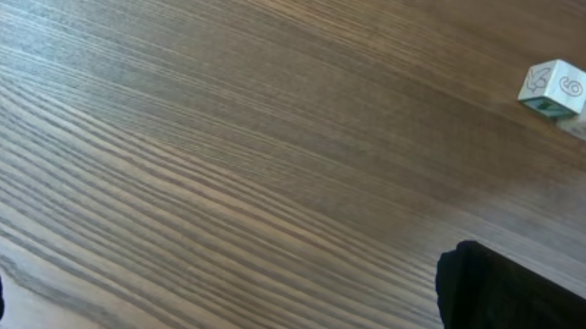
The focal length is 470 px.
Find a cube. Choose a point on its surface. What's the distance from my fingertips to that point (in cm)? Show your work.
Where the fingertips would meet: pixel (221, 268), depth ≈ 9.5 cm
Cube: pixel (557, 84), depth ≈ 32.8 cm
Forward = object depth − fingertip depth = 32.8 − 9.5 = 23.3 cm
Right of the fingertips ≈ 23.5 cm
Down from the fingertips ≈ -4.7 cm
Distance = √(forward² + right² + down²) = √(23.3² + 23.5² + (-4.7)²) = 33.4 cm
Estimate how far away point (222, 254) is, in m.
0.322
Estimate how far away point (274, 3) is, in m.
0.349
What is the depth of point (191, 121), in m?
0.332
